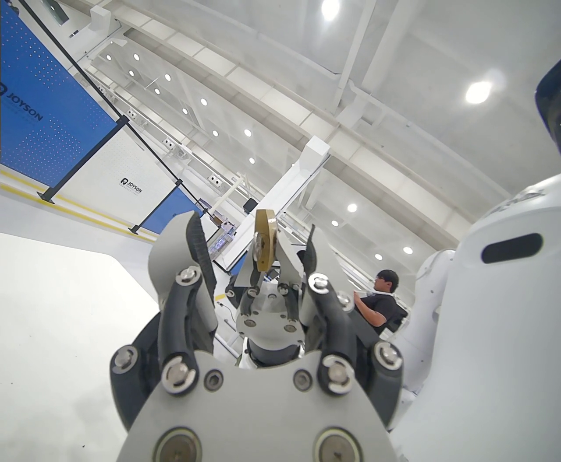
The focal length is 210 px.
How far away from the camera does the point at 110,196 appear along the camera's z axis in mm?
2570

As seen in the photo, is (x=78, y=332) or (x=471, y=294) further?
(x=78, y=332)

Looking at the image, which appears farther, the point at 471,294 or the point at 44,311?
the point at 44,311

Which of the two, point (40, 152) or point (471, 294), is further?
point (40, 152)

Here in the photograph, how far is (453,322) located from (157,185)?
11.458ft

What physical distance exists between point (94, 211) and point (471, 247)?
10.921ft

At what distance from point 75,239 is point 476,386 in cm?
248.1

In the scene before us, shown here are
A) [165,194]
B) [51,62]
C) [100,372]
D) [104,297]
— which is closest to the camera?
[100,372]

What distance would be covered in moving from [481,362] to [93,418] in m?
0.46

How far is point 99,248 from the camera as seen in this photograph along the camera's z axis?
2.01 meters

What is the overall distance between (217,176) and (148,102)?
3.73 metres

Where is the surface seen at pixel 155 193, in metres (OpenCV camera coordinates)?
(-1.674, -0.609, 3.170)

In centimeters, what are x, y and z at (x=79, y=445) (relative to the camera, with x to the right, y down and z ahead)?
(-22.3, 25.4, 21.3)

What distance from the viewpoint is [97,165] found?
2.18 meters

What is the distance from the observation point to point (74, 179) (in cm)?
206.7

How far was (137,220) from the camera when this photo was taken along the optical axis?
3.27 m

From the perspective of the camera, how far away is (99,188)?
7.796 feet

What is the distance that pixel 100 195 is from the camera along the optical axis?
2453 millimetres

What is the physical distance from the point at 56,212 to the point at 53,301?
7.216 feet

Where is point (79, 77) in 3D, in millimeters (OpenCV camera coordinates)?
(-1572, -1324, 1610)

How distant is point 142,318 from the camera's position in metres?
0.54

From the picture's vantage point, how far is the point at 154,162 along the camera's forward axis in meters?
2.75

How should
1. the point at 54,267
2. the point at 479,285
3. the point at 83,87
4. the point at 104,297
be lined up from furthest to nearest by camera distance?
the point at 83,87 → the point at 104,297 → the point at 54,267 → the point at 479,285
